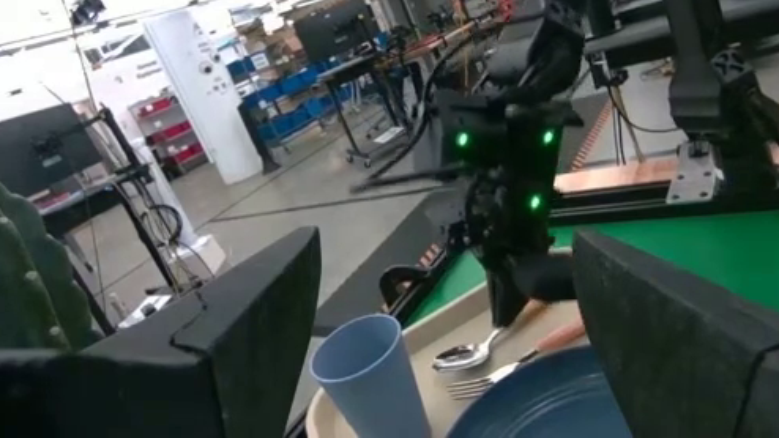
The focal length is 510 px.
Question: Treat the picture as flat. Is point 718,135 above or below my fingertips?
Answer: In the picture, point 718,135 is above the fingertips.

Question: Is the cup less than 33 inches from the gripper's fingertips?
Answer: Yep

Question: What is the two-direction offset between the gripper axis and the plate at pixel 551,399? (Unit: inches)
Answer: 5.0 inches to the right and 12.2 inches down, roughly.

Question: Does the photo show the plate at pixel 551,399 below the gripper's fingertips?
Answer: Yep.

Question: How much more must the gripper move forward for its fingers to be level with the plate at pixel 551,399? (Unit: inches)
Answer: Approx. 10.5 inches.

